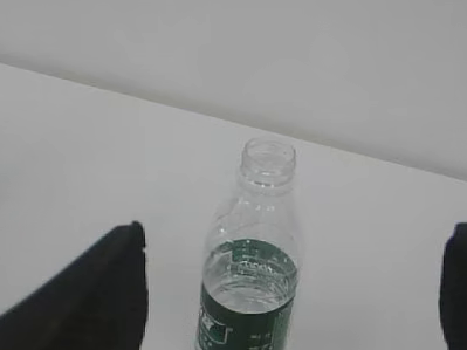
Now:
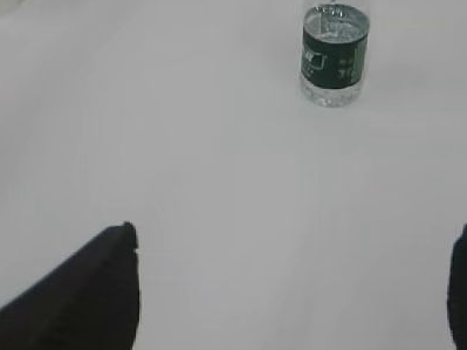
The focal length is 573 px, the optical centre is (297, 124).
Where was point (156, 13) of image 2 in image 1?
[11, 222]
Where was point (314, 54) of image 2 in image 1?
[214, 322]
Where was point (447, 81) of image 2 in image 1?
[401, 347]
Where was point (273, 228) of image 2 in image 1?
out of view
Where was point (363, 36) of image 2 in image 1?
[287, 302]
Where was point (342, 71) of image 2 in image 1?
[254, 349]
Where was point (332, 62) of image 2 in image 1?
[241, 337]
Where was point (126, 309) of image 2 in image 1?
on the gripper
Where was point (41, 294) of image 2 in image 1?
on the gripper
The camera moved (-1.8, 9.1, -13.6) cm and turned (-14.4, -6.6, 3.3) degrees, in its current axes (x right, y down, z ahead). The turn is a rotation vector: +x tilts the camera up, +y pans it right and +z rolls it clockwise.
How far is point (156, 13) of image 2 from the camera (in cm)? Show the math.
In image 1: (11, 222)
Lens distortion: small
Corrected for the turn = (11, 222) rotated by (14.4, 6.6, -3.3) degrees = (94, 89)
Parallax in y = 89 - 13 = 76 px
Pixels from centre = 89 - 124 = -35 px
Depth = (focal length * move down - pixels from centre * move ahead) / parallax = (573 * 9.1 - (-35) * (-13.6)) / 76 = (5214.3 - 476) / 76 = 4738.3 / 76 = 62.3 cm
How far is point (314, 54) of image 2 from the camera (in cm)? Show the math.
In image 1: (214, 322)
Lens distortion: small
Corrected for the turn = (214, 322) rotated by (14.4, 6.6, -3.3) degrees = (290, 172)
Parallax in y = 172 - 54 = 118 px
Pixels from centre = 172 - 124 = 48 px
Depth = (focal length * move down - pixels from centre * move ahead) / parallax = (573 * 9.1 - 48 * (-13.6)) / 118 = (5214.3 - (-652.8)) / 118 = 5867.1 / 118 = 49.7 cm
